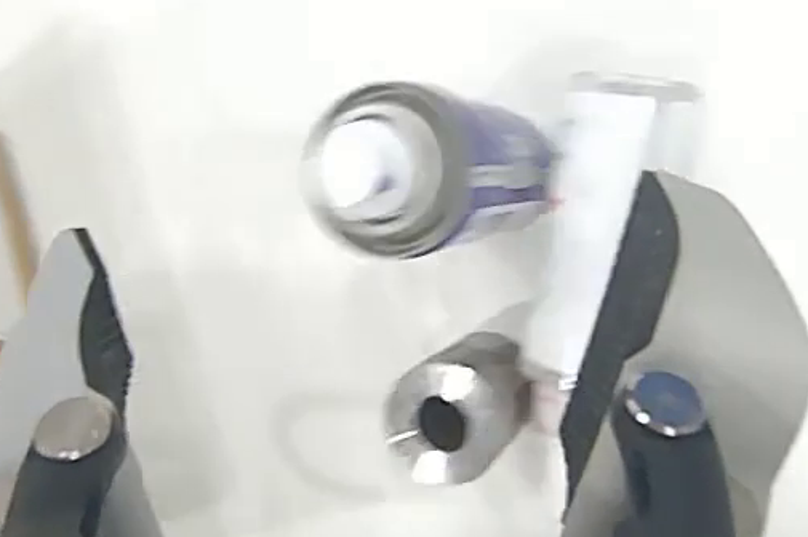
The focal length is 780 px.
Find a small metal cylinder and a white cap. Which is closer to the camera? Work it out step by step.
Small metal cylinder: at (456, 408), depth ≈ 23.4 cm
White cap: at (365, 162), depth ≈ 17.1 cm
Comparison: 17.1 < 23.4
Closer: white cap
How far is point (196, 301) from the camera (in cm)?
32.7
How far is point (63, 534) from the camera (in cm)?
7.3
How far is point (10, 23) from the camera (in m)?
0.368
